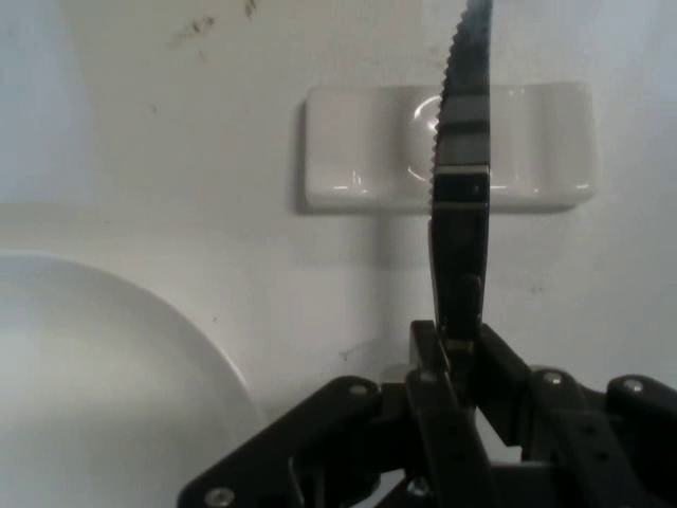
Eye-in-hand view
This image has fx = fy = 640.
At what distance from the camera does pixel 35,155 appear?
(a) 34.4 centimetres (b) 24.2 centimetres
b
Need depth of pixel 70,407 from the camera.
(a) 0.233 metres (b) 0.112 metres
a
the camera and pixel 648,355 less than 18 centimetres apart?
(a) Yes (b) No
b
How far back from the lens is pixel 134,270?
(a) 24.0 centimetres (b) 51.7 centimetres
a
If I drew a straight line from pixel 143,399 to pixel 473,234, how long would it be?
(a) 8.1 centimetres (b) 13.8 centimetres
b
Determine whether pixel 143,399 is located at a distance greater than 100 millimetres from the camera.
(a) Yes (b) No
a
